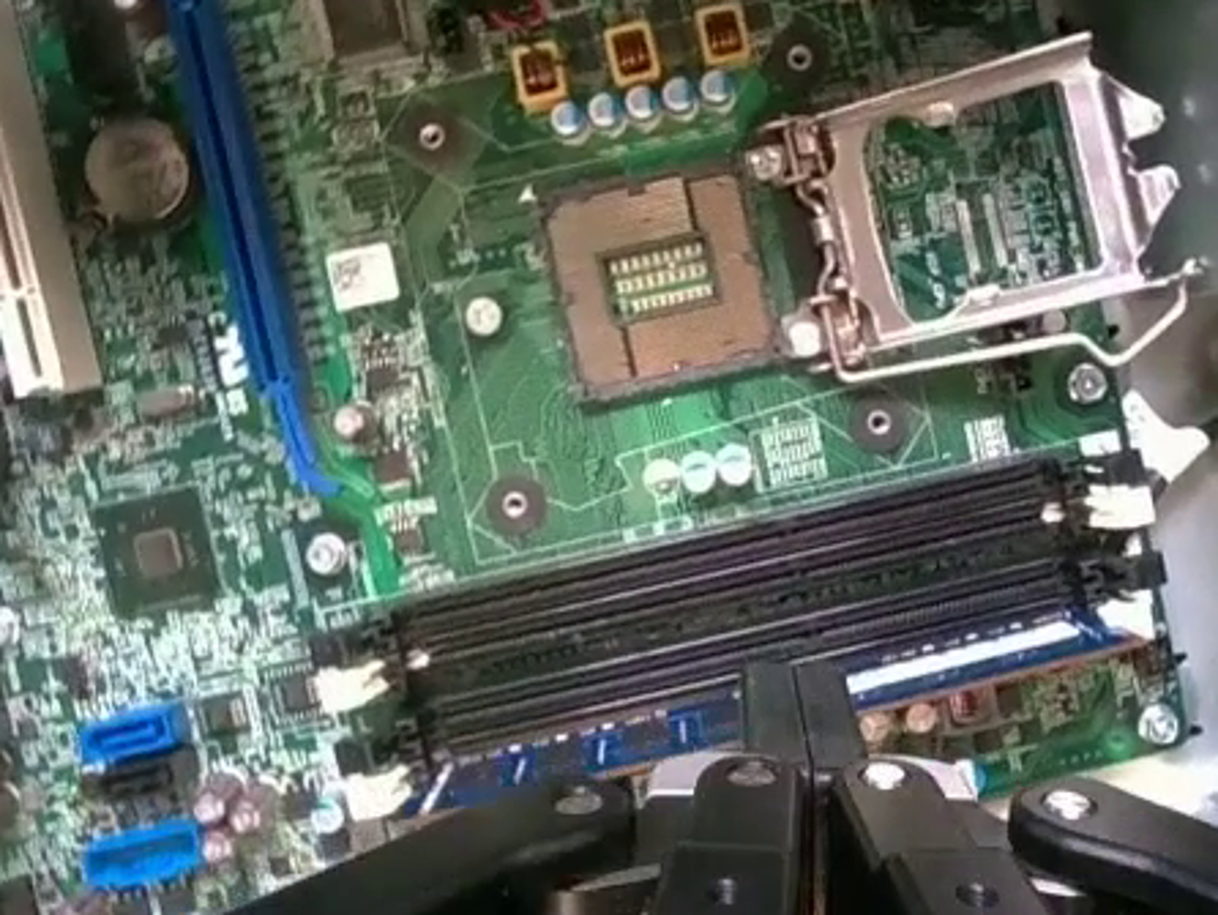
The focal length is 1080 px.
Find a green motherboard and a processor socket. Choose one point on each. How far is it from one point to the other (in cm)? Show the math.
Green motherboard: pixel (498, 364), depth ≈ 21.6 cm
Processor socket: pixel (662, 282), depth ≈ 21.7 cm
Difference across the image ≈ 3.7 cm
Depth difference = 21.7 - 21.6 = 0.1 cm
Distance = sqrt(difference across the image^2 + depth difference^2) = sqrt(3.7^2 + 0.1^2) = 3.7 cm
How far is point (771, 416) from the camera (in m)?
0.22
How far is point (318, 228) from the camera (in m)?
0.21
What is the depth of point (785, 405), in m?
0.22
